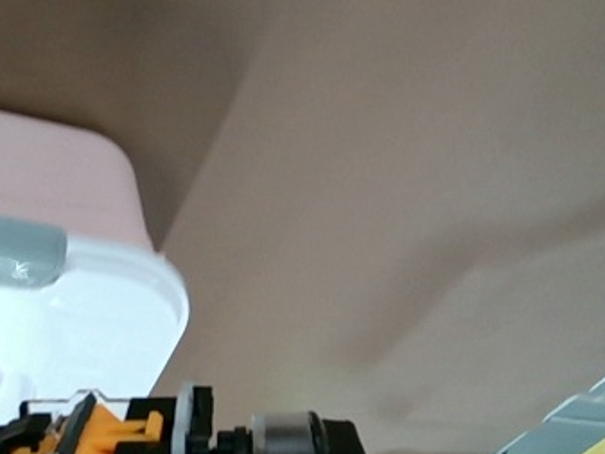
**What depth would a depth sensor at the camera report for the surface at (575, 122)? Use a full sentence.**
The surface at (575, 122) has a depth from the camera of 23.0 inches.

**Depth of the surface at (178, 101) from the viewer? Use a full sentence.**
The surface at (178, 101) lies at roughly 18.6 inches from the camera.

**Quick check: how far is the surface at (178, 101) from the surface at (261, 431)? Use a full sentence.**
The 3D distance between the surface at (178, 101) and the surface at (261, 431) comes to 14.4 inches.

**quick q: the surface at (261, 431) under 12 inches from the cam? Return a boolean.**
True

